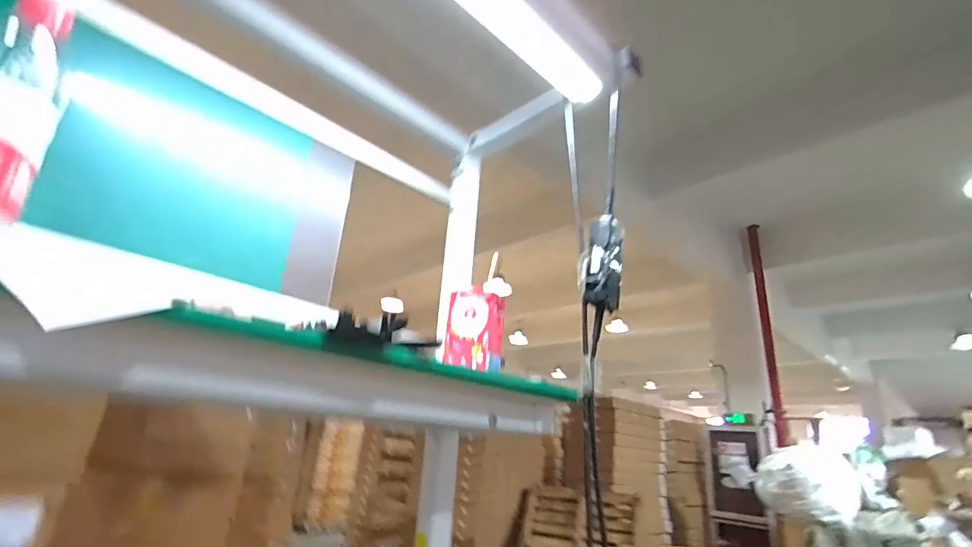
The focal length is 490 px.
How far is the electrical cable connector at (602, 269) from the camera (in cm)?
64.1
